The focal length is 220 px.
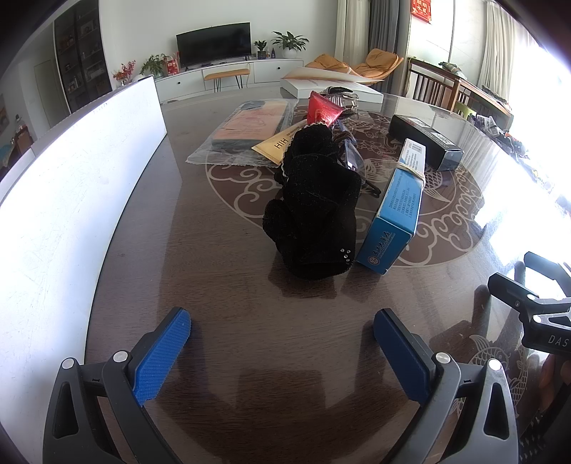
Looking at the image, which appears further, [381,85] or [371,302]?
[381,85]

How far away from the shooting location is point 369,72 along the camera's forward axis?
1468mm

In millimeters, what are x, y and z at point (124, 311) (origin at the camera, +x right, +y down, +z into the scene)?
(-101, 42, 113)

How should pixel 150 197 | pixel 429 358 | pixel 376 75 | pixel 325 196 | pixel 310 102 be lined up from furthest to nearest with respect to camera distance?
pixel 376 75
pixel 310 102
pixel 150 197
pixel 325 196
pixel 429 358

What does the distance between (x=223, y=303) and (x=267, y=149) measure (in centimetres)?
14.9

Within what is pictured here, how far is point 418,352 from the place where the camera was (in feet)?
0.216

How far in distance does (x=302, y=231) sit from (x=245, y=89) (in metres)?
0.490

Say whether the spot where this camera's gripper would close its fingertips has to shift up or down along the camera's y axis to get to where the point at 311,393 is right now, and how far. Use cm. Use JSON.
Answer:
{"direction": "down", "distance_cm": 3.7}

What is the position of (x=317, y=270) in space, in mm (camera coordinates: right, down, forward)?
(20, 12, 112)

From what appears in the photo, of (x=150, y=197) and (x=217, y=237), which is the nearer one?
(x=217, y=237)

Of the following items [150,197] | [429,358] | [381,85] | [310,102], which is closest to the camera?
[429,358]

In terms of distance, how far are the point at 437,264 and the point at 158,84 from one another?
119.89 inches

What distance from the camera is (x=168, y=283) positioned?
4.98 inches

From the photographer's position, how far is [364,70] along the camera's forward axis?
150.2 cm

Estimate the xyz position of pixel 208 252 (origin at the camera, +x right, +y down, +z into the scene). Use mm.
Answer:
(-48, 3, 141)

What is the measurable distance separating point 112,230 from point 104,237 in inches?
0.57

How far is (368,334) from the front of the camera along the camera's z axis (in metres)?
0.107

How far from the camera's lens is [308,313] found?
116 mm

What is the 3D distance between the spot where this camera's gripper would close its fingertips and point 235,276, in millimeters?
32

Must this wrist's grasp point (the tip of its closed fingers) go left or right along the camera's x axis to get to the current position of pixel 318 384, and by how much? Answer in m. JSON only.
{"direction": "right", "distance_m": 0.019}

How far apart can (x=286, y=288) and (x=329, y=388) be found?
62 mm

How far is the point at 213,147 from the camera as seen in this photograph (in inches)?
8.29

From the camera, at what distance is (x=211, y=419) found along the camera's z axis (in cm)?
8.0

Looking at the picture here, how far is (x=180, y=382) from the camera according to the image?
91 millimetres

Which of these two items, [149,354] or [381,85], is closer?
[149,354]

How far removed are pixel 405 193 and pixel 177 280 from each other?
5.89 inches

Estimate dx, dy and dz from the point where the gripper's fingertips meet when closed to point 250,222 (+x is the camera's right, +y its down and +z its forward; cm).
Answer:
(-2.1, -5.2, 2.5)
